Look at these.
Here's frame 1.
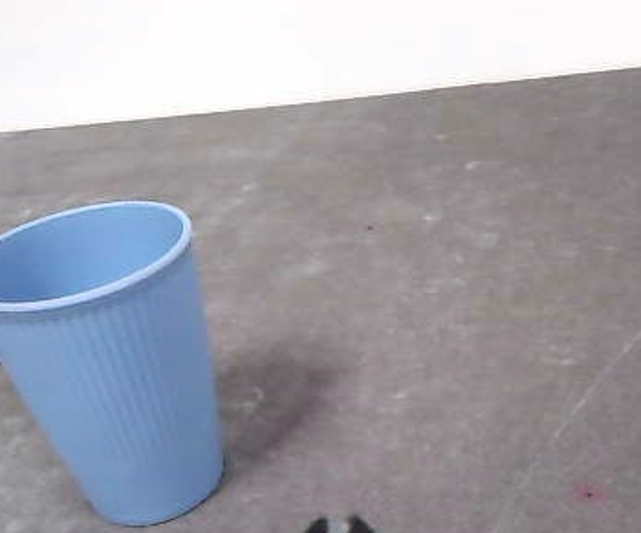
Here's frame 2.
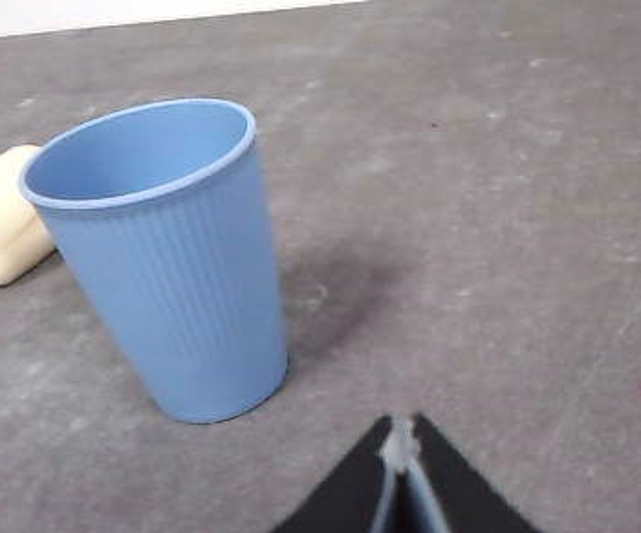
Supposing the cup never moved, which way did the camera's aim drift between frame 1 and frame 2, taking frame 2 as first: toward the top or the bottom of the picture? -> the top
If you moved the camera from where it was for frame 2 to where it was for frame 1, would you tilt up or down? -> up
